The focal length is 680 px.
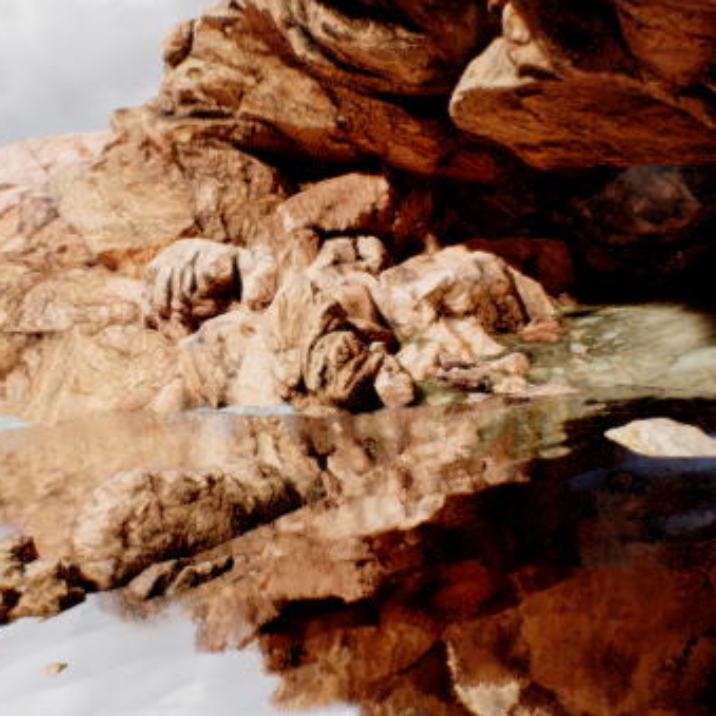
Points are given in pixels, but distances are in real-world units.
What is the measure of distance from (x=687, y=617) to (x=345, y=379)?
1014 inches

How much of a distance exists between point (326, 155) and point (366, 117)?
34.1 feet

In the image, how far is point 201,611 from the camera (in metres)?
16.1

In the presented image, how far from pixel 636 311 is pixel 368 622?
3729 cm

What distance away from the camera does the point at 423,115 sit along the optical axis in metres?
45.8

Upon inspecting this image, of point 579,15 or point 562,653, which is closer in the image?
point 562,653

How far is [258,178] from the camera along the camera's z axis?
57196 millimetres

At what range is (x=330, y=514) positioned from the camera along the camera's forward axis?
22294mm

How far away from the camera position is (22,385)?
58.8 meters

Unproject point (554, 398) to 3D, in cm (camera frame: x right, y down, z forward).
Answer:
(996, 202, 3687)

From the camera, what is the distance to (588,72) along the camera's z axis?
33.3 m

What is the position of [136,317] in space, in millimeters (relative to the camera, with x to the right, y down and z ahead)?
(-21196, -3847, 61739)

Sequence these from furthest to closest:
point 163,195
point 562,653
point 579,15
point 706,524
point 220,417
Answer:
point 163,195 → point 220,417 → point 579,15 → point 706,524 → point 562,653

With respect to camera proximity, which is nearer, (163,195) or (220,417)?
(220,417)

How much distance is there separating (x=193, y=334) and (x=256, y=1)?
80.6ft

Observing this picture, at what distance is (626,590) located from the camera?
1523 cm

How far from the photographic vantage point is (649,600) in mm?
14682

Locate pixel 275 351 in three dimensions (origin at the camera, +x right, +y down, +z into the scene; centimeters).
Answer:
(-539, -45, 4220)

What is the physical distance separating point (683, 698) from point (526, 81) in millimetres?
32344

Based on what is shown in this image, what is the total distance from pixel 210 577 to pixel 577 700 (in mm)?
9680

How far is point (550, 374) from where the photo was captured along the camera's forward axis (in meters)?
41.5

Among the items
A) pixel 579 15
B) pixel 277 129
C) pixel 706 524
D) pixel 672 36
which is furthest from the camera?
pixel 277 129

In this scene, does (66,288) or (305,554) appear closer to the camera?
(305,554)
